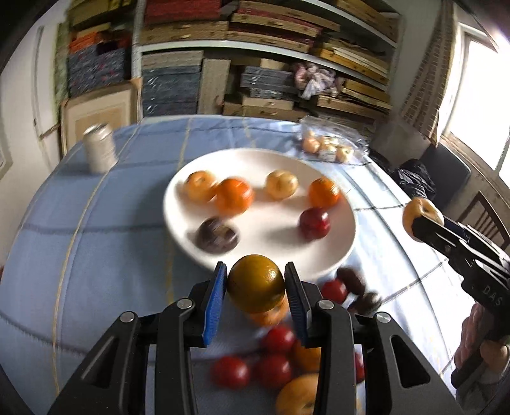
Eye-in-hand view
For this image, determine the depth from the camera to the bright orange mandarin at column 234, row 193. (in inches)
approximately 9.0 inches
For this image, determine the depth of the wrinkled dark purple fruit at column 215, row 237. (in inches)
approximately 7.7 inches
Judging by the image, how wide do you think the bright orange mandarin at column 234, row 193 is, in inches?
approximately 1.9 inches
